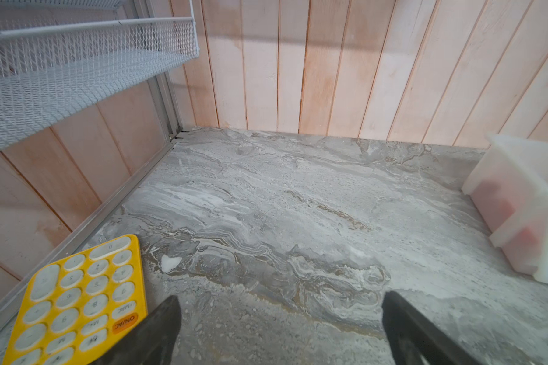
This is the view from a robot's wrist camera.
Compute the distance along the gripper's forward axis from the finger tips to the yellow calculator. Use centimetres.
Something like 5.3 centimeters.
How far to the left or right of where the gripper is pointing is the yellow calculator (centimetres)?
About 16.4 centimeters left.
